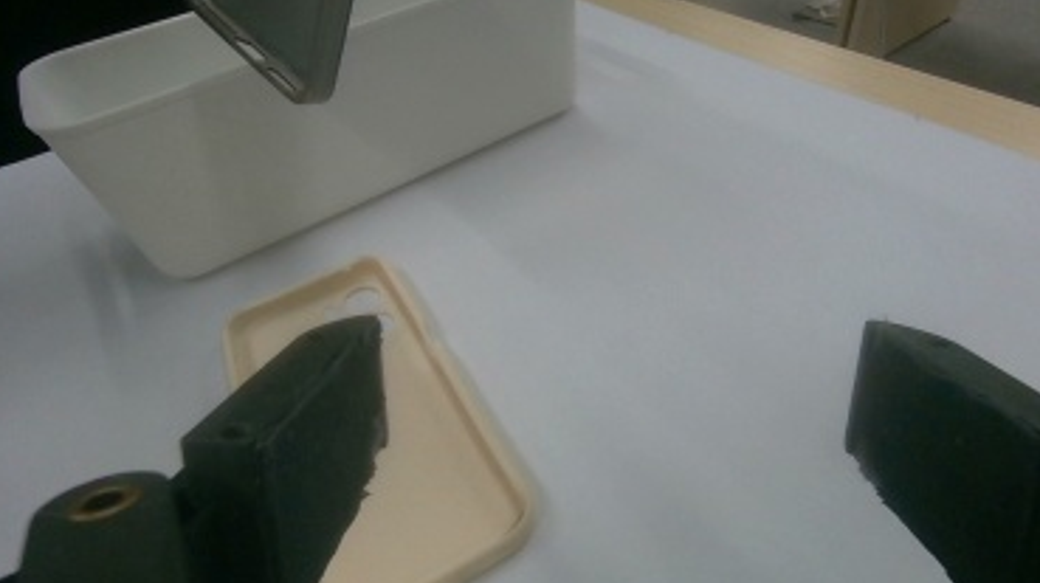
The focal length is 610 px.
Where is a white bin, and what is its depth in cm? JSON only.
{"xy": [218, 167], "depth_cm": 28.5}
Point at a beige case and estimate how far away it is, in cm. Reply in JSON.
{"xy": [446, 516], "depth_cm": 21.1}
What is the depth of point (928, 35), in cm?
187.4
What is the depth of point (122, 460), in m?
0.24
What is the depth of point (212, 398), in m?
0.26
